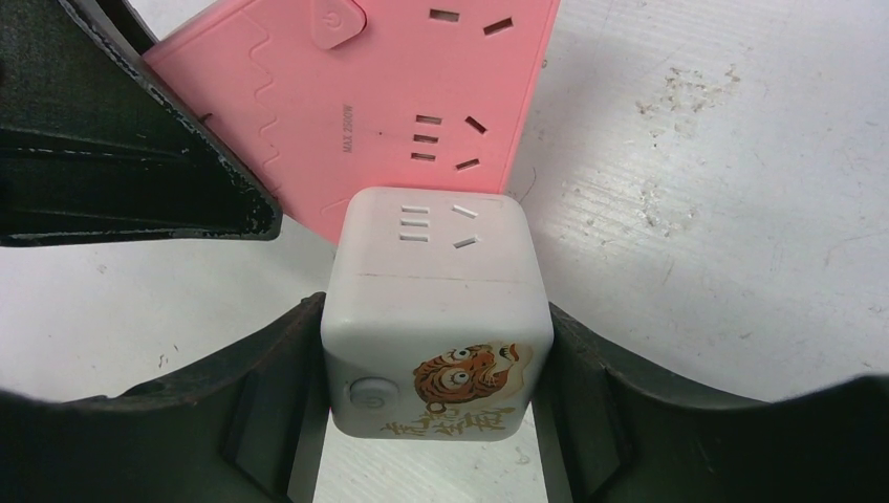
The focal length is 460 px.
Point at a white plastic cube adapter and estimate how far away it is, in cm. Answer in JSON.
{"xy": [436, 325], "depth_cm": 10.4}
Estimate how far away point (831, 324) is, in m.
0.165
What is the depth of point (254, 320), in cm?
26.2
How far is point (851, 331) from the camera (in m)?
0.163
